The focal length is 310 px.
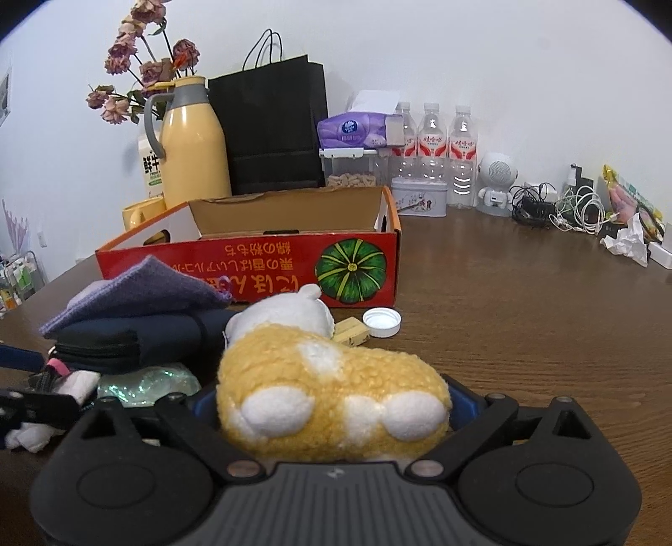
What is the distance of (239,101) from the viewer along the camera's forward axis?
0.54 metres

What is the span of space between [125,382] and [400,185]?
52.4 centimetres

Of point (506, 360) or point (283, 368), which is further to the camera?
point (506, 360)

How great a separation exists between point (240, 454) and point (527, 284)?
1.121 ft

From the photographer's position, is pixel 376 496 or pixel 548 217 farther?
pixel 548 217

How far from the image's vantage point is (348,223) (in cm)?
46.1

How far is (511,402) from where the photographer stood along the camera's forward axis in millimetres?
81

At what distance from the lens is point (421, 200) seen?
532mm

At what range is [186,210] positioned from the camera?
17.91 inches

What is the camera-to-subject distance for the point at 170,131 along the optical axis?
0.44 metres

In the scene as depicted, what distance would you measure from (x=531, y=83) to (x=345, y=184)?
1.604 feet

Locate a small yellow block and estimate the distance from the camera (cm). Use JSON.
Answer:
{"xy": [352, 332], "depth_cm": 22.6}

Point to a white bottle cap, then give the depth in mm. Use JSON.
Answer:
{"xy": [381, 322], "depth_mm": 238}

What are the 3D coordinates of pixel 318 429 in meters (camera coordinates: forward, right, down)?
(0.085, -0.005, 0.036)

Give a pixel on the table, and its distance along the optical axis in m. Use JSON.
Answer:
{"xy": [524, 302], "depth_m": 0.270}

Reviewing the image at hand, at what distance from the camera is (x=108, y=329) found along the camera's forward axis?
0.378 ft

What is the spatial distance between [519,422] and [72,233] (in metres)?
1.57

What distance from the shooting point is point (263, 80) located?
1.641ft

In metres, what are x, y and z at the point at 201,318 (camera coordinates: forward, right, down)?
(0.169, -0.078, 0.009)

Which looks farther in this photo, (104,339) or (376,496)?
(104,339)

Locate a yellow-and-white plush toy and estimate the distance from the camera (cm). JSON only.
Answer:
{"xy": [328, 390], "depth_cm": 8.9}
